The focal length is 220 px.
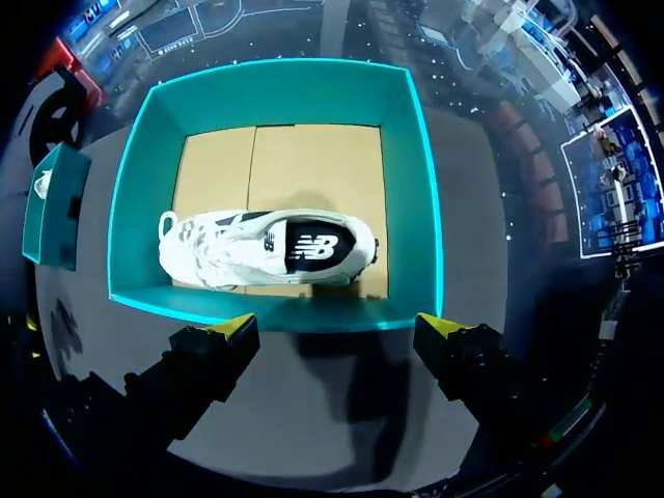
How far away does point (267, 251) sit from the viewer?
20.4 centimetres

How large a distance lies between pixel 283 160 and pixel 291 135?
1.86 inches

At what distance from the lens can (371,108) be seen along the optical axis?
29.2 cm

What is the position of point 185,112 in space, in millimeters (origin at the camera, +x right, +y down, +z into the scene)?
(-239, -203, 248)

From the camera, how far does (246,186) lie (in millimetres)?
311

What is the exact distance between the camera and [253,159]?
317 mm

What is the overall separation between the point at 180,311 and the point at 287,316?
4.15 inches

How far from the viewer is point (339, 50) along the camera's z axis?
0.376 metres

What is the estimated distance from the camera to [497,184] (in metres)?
0.373

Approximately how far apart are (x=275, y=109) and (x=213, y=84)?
107 millimetres

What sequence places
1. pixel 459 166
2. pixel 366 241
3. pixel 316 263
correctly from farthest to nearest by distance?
pixel 459 166, pixel 316 263, pixel 366 241

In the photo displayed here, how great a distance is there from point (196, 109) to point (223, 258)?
25.1 cm

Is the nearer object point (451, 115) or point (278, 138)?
point (278, 138)

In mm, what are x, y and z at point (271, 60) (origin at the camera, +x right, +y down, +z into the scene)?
(-77, -219, 195)

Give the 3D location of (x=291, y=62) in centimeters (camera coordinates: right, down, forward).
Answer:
(-5.3, -21.5, 20.0)

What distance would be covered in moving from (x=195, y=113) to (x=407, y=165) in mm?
329

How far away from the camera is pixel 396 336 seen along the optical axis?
1.029 feet

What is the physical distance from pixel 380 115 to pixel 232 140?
247 mm

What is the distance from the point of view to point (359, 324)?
17.4 centimetres

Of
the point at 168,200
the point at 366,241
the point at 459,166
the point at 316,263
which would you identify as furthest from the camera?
the point at 459,166

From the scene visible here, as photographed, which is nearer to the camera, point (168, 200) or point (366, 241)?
point (366, 241)

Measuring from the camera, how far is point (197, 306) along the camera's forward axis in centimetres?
18.8
